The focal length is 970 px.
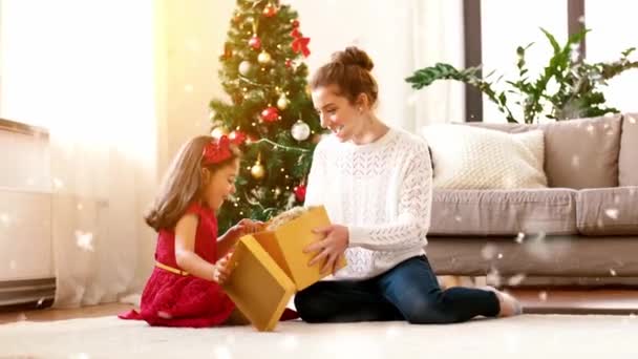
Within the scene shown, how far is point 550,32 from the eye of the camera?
4.89 meters

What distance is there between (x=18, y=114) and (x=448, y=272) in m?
1.67

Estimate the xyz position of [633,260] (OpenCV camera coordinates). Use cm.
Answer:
(103, 27, 317)

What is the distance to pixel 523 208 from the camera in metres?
3.24

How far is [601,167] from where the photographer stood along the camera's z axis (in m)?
3.70

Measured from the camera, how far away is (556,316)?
2.32 m

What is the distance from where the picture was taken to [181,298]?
223 centimetres

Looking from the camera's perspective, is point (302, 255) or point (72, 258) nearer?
point (302, 255)

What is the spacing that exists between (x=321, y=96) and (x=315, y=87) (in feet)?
0.11

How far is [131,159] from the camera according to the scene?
3.87 meters

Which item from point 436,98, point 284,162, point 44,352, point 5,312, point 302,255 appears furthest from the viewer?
point 436,98

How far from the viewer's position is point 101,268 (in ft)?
12.2

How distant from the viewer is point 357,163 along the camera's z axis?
232 cm

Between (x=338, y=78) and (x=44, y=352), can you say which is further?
(x=338, y=78)

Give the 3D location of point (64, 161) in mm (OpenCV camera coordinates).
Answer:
(-940, -68, 3584)

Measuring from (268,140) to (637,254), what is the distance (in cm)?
147

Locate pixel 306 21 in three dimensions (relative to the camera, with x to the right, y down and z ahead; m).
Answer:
(-0.06, -0.78, 4.76)

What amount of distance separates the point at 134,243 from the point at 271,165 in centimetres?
64

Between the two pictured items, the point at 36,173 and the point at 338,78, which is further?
the point at 36,173

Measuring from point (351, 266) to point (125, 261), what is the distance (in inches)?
68.2

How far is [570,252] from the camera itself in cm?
324

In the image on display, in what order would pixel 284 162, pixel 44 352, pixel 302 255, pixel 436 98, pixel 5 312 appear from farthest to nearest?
pixel 436 98, pixel 284 162, pixel 5 312, pixel 302 255, pixel 44 352

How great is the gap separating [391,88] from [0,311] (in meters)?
2.32
